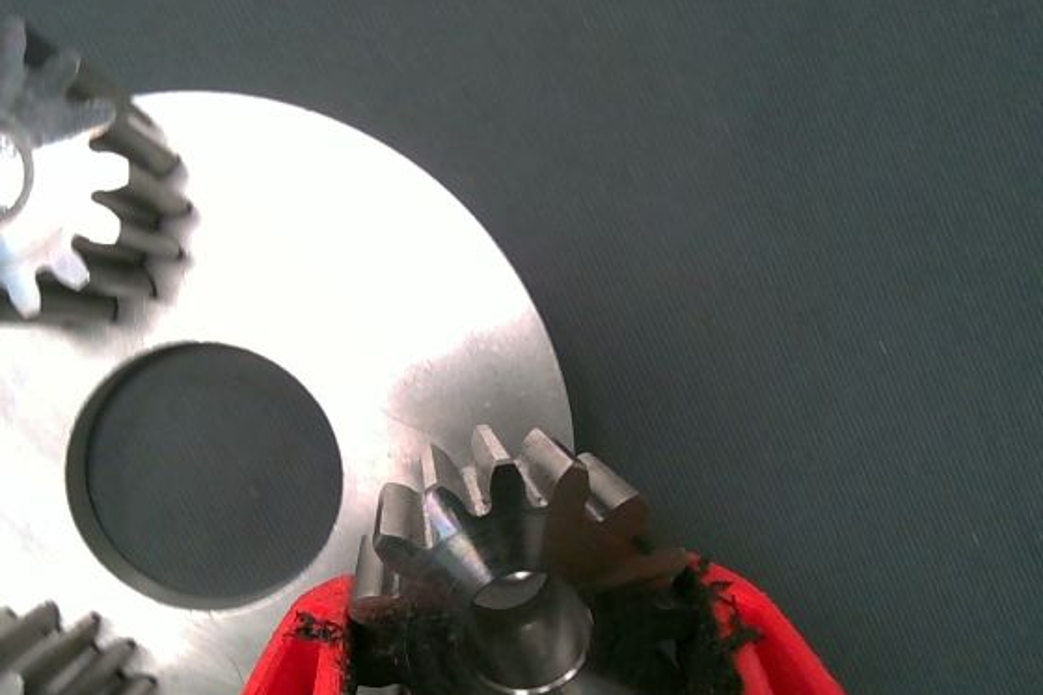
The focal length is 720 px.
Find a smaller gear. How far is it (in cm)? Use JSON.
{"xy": [487, 565], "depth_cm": 8.1}
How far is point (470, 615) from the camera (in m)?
0.083
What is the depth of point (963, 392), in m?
0.142
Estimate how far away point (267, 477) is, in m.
0.137
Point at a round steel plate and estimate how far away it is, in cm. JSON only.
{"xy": [338, 265], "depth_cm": 12.8}
